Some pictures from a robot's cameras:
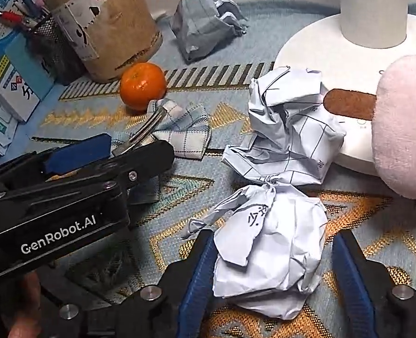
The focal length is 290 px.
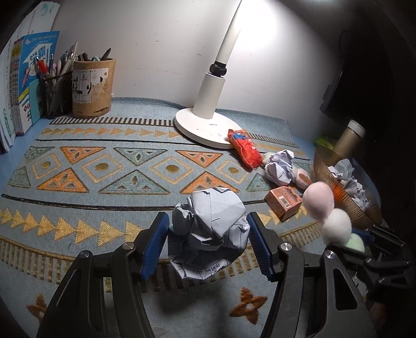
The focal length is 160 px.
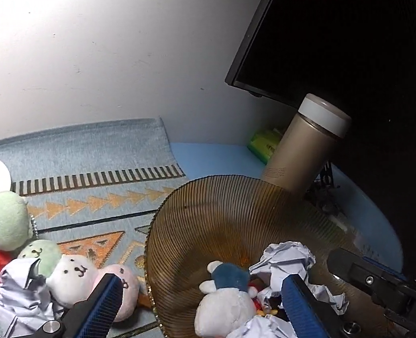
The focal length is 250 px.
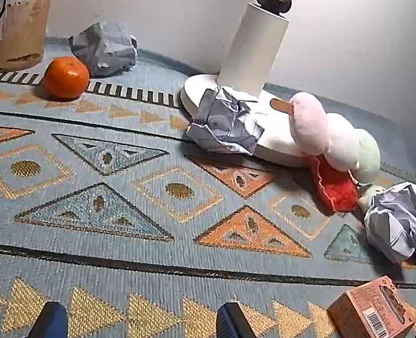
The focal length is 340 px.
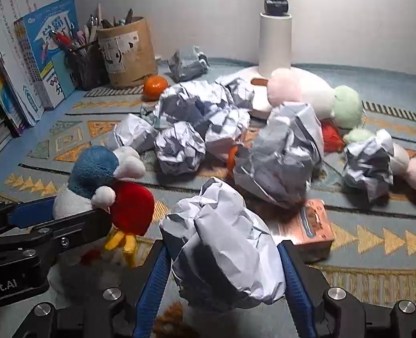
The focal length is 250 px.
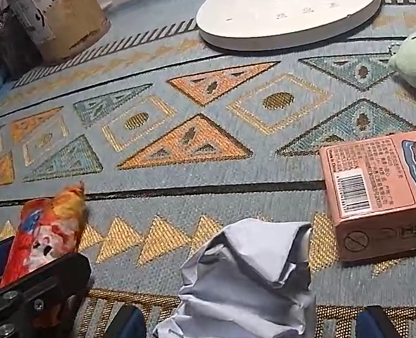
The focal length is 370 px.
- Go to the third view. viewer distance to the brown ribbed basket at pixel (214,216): 282 mm
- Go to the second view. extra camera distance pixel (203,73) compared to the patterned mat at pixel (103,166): 160 mm
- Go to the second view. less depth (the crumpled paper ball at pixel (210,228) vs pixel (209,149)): the crumpled paper ball at pixel (210,228)
